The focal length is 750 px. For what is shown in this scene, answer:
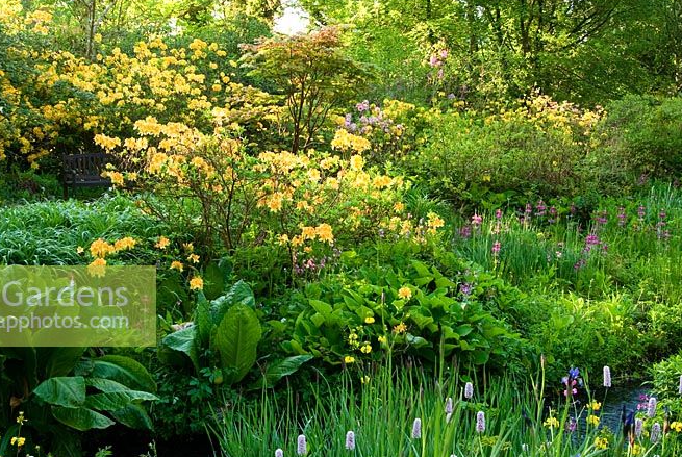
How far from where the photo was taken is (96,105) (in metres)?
10.6

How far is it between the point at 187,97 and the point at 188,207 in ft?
19.7

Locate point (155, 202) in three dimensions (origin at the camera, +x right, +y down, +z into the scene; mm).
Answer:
(-1401, -197, 5663)

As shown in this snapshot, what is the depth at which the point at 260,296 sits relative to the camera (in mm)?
4910

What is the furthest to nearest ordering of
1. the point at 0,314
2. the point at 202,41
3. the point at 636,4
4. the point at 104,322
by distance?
the point at 636,4
the point at 202,41
the point at 104,322
the point at 0,314

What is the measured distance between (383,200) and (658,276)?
95.5 inches

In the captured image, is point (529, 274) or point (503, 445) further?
point (529, 274)

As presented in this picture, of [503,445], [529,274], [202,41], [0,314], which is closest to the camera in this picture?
[503,445]

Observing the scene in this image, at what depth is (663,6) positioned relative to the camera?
1555 centimetres

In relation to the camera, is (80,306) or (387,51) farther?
(387,51)

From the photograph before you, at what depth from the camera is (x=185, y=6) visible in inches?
772

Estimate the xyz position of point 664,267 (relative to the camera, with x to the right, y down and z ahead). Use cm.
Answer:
(270, 32, 633)

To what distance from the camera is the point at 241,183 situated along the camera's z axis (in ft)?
16.9

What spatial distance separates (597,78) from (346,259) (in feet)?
40.3

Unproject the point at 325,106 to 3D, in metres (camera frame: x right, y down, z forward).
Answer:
(-0.20, -1.54, 9.57)

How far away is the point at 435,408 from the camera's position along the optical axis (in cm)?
204

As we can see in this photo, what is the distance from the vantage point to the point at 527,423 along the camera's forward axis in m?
2.40

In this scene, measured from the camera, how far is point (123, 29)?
14388mm

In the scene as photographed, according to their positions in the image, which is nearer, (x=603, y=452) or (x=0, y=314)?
(x=603, y=452)

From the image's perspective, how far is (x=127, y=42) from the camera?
1333 centimetres

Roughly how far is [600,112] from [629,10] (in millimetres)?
3535

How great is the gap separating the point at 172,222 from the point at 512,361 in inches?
98.2

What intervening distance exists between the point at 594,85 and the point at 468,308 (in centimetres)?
1253
